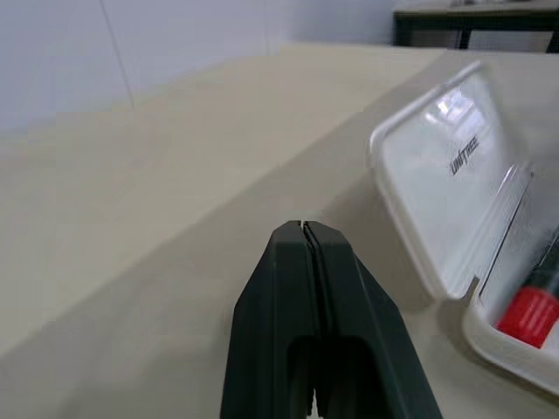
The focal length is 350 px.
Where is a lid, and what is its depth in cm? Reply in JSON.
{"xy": [449, 163], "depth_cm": 19.4}
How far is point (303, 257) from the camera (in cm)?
7.2
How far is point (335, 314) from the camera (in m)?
0.061
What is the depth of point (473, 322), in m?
0.159
